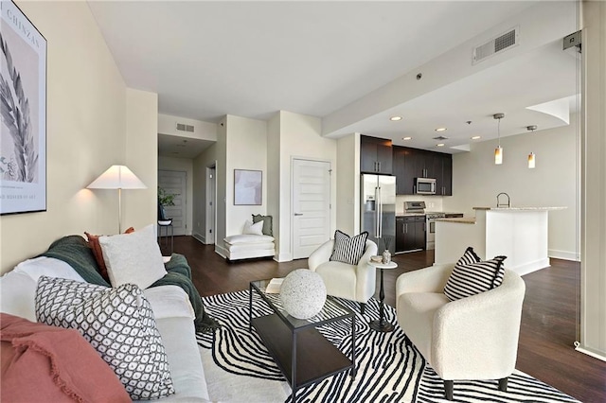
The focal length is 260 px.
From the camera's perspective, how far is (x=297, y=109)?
470 centimetres

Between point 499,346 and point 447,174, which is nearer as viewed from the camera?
point 499,346

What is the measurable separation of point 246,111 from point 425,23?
3.26 m

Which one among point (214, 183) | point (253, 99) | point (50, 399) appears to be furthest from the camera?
point (214, 183)

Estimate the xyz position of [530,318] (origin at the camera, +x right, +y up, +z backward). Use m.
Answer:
(2.28, -1.17, -2.57)

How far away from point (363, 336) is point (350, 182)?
10.7 feet

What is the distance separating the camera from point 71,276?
53.9 inches

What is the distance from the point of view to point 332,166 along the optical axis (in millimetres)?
5383

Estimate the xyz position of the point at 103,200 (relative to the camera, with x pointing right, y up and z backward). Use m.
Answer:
(-2.16, 0.02, -2.78)

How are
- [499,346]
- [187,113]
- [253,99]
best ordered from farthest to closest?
[187,113] → [253,99] → [499,346]

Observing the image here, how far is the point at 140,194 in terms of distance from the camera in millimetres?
4043

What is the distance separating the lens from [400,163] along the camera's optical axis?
6.16 metres

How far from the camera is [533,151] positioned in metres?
5.43

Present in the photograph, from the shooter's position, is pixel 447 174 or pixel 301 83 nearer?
pixel 301 83

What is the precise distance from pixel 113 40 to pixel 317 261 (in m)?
3.21

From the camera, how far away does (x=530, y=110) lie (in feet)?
12.3

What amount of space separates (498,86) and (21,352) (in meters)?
3.96

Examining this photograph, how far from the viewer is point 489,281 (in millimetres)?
1632

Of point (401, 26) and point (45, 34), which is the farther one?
point (401, 26)

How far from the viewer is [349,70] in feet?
10.6

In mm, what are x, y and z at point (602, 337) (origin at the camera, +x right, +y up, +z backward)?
(2224, -1008, -1906)

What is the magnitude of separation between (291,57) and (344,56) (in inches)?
23.8

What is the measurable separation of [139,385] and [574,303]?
4.19 meters
